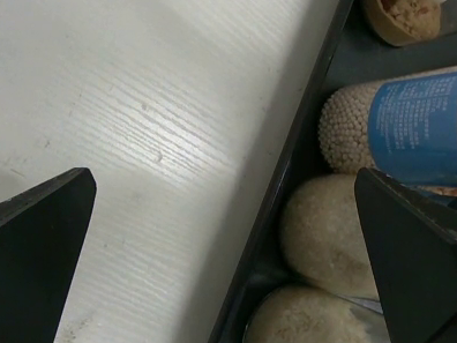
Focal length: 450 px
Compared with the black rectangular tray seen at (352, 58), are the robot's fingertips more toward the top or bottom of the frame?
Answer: bottom
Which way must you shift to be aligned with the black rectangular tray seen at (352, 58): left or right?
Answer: right
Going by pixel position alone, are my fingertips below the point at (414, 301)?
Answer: no
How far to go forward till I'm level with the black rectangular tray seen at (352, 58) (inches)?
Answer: 5.2 inches
